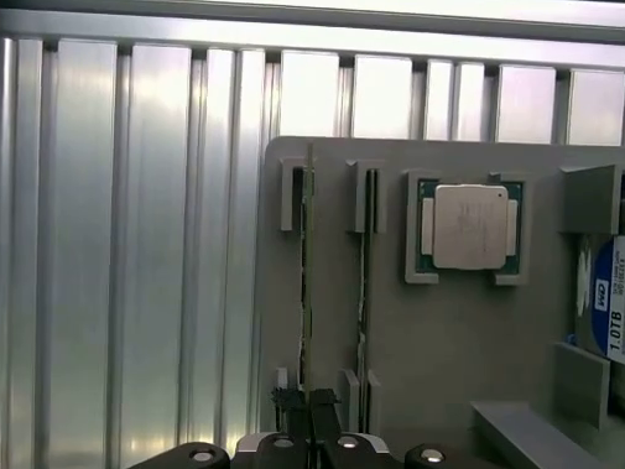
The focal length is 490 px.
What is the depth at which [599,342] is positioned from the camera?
24.5cm

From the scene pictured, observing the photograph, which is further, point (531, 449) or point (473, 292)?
point (473, 292)

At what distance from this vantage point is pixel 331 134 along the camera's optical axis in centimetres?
26.6

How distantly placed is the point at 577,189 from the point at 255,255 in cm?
17.1

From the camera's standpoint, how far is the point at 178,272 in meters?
0.26

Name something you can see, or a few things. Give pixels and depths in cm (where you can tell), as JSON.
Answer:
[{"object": "processor", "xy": [468, 228], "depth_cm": 25.1}, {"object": "ram", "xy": [307, 259]}, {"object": "holder", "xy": [447, 344], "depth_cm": 26.5}]

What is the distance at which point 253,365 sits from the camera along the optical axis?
0.27 meters

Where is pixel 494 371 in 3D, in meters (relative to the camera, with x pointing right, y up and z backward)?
(0.099, -0.075, -0.268)

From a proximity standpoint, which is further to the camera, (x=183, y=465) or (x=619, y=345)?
(x=619, y=345)

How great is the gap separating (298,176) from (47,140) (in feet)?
0.45

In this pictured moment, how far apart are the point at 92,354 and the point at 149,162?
0.358 feet

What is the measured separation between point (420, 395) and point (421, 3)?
21.2 centimetres

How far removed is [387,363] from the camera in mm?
262

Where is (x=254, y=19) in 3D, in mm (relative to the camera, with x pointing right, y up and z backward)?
(-32, 119, -271)

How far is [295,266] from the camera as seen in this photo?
26.0cm

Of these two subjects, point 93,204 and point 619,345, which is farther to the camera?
point 93,204

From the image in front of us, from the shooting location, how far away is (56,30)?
0.25 m

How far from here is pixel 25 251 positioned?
0.25 metres
